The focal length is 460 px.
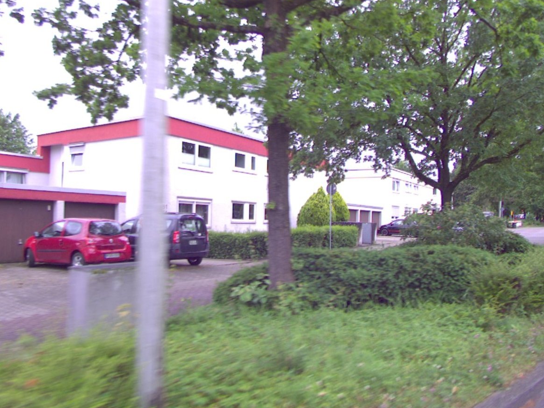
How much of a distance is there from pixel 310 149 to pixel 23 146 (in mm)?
43109

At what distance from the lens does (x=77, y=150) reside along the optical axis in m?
23.3

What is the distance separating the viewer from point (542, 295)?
6.43 meters

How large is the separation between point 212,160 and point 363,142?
319 inches

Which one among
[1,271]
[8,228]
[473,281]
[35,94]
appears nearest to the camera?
[473,281]

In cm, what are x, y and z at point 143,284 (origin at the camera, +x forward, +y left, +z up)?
(1081, 307, -185)

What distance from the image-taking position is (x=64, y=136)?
23789 millimetres

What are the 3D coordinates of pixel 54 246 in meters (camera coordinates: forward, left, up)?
(12.50, 6.10, -1.14)

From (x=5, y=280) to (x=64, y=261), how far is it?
2253 mm

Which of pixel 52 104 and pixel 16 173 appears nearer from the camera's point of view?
pixel 52 104

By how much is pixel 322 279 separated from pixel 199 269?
25.2ft

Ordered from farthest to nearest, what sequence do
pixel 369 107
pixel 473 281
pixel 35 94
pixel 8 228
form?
pixel 8 228 > pixel 35 94 > pixel 369 107 > pixel 473 281

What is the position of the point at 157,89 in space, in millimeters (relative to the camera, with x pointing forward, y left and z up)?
(2611, 656, 628)

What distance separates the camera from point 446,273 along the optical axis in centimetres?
644

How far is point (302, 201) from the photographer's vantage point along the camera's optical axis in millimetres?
30840

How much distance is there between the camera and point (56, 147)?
25178 millimetres

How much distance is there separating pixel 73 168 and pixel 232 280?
756 inches

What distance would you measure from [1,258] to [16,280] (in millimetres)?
4545

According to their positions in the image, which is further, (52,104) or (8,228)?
(8,228)

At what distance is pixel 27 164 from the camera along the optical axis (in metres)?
24.4

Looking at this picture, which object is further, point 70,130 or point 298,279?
point 70,130

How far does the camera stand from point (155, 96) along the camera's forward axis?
2606 mm

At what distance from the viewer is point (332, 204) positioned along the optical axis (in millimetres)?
27544
